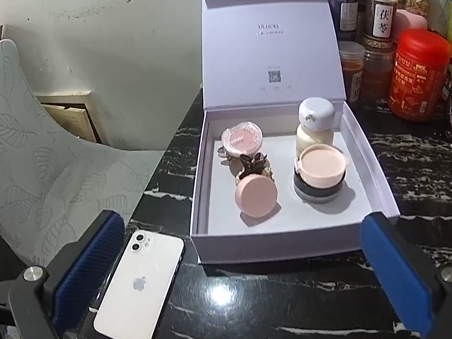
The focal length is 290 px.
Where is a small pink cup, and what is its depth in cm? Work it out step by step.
Pixel: (240, 139)
Opposite edges: (221, 140), (262, 138)
Apparent size = √((262 − 221)² + (140 − 138)²) = 41 px
Actual size ≈ 5.6 cm
Depth = focal length × actual size / apparent size = 290 × 5.6 / 41 = 39.6 cm
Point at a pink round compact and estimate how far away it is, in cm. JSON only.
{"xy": [255, 196], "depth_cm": 33.5}
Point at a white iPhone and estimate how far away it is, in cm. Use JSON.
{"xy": [139, 288], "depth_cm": 27.1}
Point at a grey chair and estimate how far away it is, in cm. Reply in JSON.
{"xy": [3, 145], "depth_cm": 59.7}
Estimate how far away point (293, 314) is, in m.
0.249
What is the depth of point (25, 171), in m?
0.643
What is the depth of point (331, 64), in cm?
44.9
